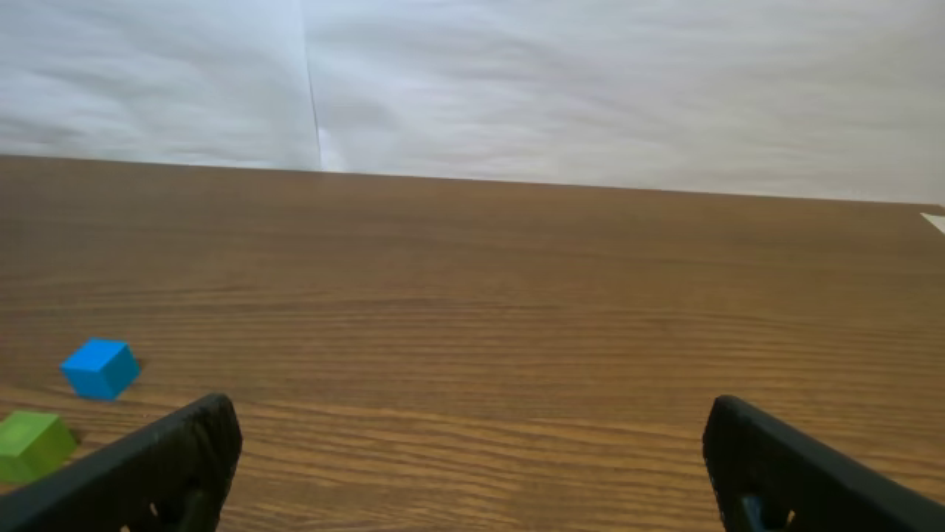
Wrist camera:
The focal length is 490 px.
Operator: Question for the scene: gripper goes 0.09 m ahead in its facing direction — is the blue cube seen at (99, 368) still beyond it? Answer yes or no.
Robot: Yes.
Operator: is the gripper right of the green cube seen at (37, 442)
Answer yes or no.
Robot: Yes.
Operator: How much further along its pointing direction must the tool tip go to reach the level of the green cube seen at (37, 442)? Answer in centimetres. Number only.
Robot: 10.4
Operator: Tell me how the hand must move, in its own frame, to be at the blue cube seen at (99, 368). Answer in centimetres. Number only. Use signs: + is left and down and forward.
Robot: [23.8, 12.4, 16.0]
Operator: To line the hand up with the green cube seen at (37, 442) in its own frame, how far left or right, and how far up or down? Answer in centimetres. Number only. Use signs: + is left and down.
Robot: [23.2, 12.7]
